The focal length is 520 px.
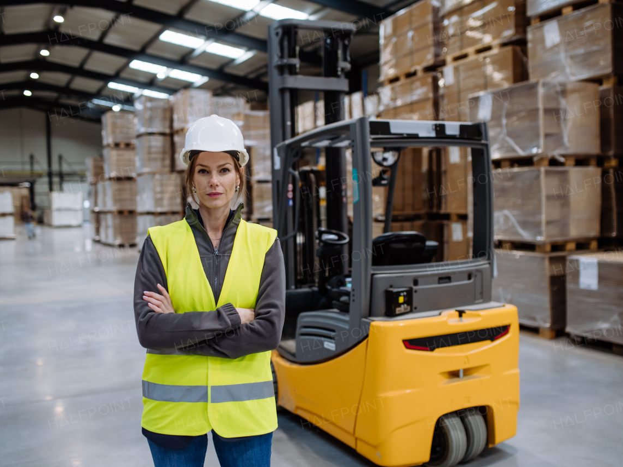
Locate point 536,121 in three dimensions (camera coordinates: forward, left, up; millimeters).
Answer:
(4873, -2085, 1043)

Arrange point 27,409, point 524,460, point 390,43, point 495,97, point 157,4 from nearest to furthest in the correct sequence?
point 524,460, point 27,409, point 495,97, point 390,43, point 157,4

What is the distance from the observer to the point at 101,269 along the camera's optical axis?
34.7ft

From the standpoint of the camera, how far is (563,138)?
4.91m

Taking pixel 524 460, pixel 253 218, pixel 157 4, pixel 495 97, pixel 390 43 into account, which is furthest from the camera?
pixel 157 4

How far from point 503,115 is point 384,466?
3861 millimetres

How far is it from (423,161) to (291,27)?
10.8ft

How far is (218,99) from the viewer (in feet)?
34.5

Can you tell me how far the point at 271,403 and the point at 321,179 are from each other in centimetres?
304

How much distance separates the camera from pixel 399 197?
20.9 ft

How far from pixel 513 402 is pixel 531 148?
2933 mm

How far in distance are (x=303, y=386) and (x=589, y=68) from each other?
411cm

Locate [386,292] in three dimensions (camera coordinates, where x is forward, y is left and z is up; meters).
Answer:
(2.49, -0.36, -0.28)

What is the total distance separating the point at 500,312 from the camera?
2693 mm

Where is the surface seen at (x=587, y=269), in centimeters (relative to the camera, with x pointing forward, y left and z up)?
(468, -245, -32)

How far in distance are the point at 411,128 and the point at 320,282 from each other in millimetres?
1493

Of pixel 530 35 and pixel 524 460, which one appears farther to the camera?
pixel 530 35

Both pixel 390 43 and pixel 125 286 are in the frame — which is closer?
pixel 390 43

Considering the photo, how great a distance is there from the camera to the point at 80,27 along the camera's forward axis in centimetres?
1545

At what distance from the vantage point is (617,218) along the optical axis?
518 cm

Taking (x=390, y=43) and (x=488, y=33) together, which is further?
(x=390, y=43)

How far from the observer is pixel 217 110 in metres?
10.5

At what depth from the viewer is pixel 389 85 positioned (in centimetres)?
702
